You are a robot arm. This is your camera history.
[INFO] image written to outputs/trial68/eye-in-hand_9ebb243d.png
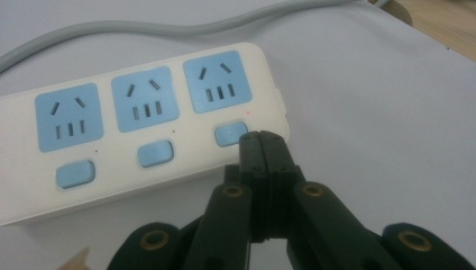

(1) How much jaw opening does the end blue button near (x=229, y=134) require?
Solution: 1.3 centimetres.
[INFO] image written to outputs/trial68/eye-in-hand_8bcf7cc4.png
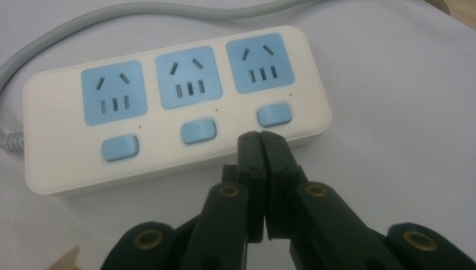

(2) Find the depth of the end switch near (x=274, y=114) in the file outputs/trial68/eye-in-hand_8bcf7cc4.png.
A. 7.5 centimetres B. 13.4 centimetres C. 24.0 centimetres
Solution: B
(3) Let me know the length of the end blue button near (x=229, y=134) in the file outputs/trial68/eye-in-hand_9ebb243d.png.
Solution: 1.9 centimetres.
